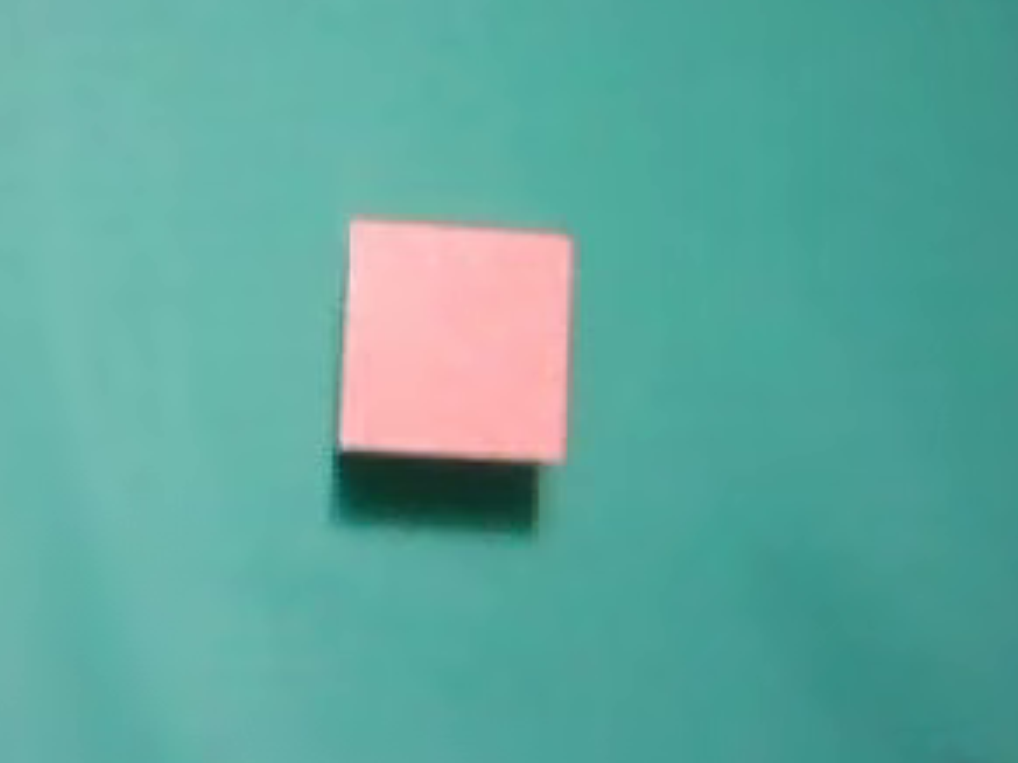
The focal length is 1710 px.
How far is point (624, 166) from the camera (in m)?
0.273
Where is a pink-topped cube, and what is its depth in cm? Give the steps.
Pixel: (463, 313)
Opposite edges: (451, 455), (463, 228)
Span in the image = √((463 − 451)² + (455 − 228)²) = 227 px
True span ≈ 3.2 cm
Distance = focal length × true span / span in the image = 1710 × 3.2 / 227 = 24.1 cm
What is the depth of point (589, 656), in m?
0.265
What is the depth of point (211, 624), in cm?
26.0
